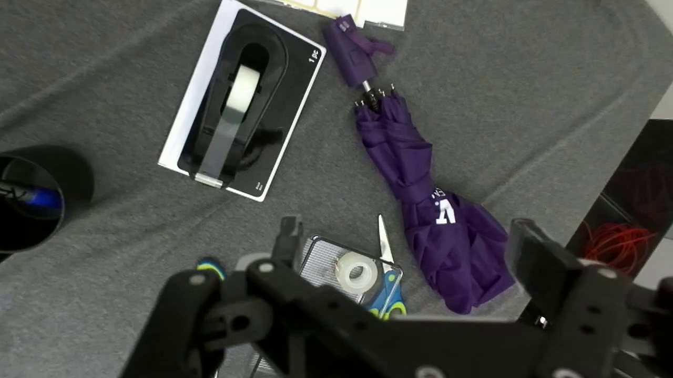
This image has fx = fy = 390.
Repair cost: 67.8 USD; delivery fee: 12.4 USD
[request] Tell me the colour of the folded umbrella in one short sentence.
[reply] The umbrella is purple.
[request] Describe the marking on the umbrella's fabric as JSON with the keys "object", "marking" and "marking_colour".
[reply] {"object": "umbrella", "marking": "printed lettering", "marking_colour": "white"}
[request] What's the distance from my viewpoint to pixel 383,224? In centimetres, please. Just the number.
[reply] 53.4
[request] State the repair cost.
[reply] 67.8 USD
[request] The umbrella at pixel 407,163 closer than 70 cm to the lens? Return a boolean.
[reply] True
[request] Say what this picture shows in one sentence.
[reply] A black gripper reaches over a grey cloth holding a folded purple umbrella, a tape dispenser on a black and white card, scissors, a roll of tape and a dark cup with a blue item inside.
